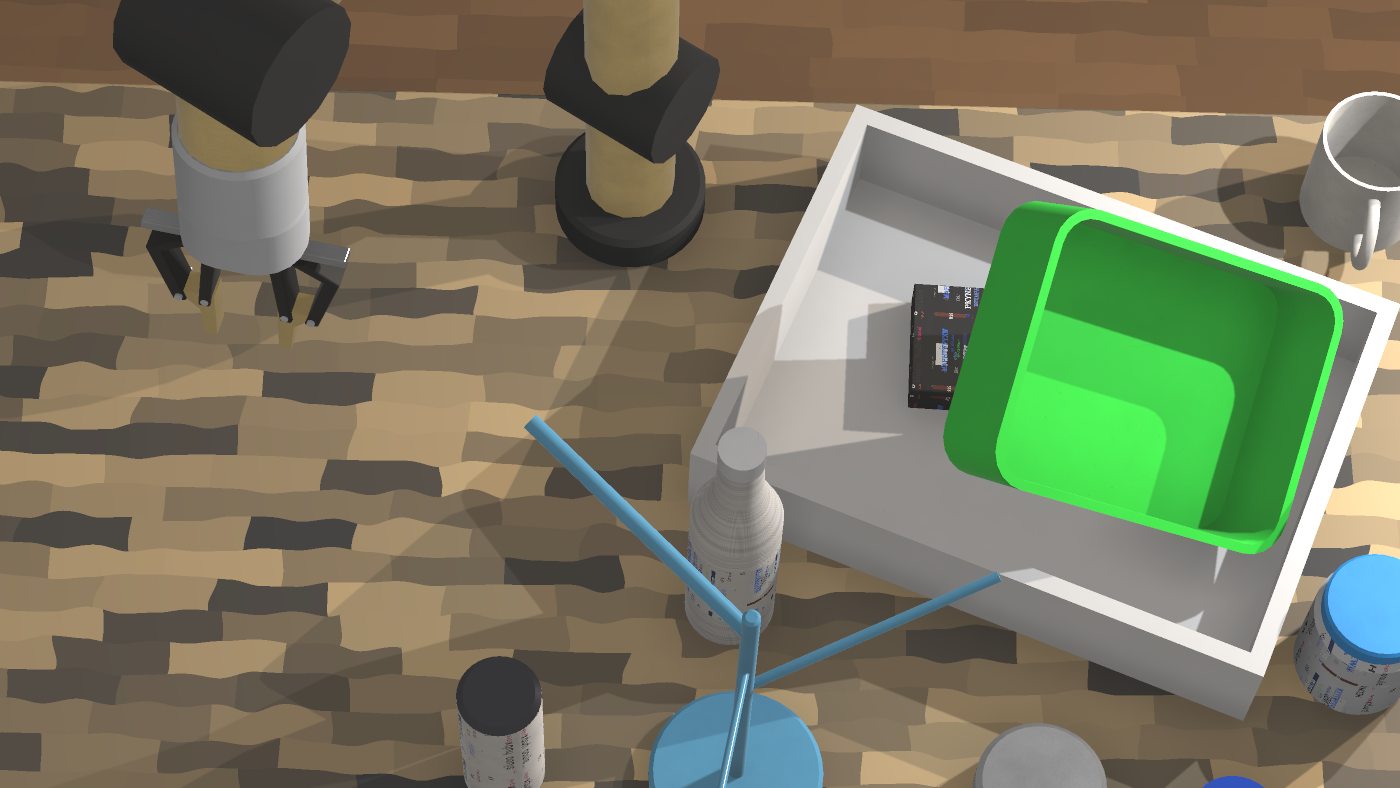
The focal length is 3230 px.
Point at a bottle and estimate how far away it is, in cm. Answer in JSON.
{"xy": [735, 535], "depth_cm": 202.1}
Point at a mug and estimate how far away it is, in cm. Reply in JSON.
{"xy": [1356, 177], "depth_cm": 233.7}
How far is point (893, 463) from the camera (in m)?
2.219
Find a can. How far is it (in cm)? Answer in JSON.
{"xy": [501, 725], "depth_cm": 198.1}
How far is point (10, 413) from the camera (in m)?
2.222
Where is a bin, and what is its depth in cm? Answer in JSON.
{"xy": [1143, 376], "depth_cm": 215.9}
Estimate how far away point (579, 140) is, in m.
2.297
